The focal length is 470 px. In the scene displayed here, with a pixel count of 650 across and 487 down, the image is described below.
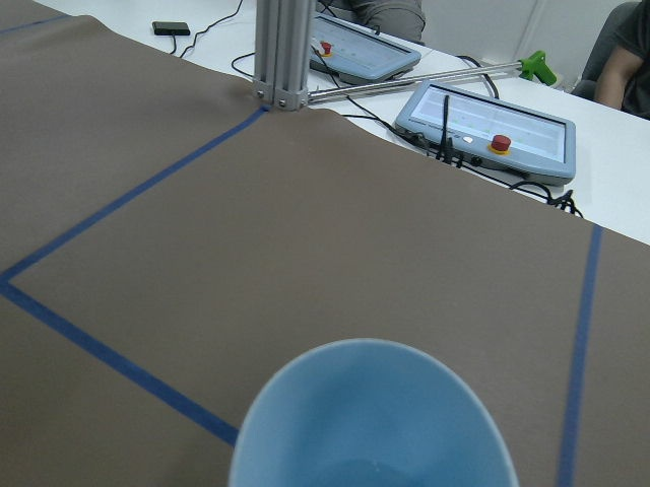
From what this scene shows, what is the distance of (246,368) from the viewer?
1.035ft

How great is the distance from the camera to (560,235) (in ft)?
1.551

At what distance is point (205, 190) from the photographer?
0.457 metres

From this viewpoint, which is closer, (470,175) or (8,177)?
(8,177)

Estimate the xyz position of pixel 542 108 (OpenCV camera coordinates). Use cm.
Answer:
(44.5, -27.4, 95.8)

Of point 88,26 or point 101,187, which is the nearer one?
point 101,187

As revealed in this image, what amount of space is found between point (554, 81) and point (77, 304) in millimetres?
1176

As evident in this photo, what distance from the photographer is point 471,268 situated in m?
0.420

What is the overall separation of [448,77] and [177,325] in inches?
33.20

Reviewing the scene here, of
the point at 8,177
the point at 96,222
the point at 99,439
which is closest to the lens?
the point at 99,439

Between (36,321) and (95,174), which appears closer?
(36,321)

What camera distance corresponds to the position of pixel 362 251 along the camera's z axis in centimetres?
41.9

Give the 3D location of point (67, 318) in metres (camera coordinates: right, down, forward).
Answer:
(-0.181, 0.054, 0.329)

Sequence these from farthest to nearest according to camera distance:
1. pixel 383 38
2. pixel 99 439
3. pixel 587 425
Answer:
pixel 383 38 > pixel 587 425 > pixel 99 439

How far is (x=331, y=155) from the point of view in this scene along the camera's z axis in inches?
21.00

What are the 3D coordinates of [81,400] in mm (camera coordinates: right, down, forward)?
(-149, 97, 285)

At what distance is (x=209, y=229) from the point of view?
0.416m

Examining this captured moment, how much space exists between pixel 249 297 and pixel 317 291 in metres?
0.054

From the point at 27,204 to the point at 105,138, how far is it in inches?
4.87

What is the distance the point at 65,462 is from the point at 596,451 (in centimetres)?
32.1

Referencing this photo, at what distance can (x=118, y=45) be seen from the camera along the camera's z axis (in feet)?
2.262

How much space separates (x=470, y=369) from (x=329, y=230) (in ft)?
0.570

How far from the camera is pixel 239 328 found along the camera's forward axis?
340 mm
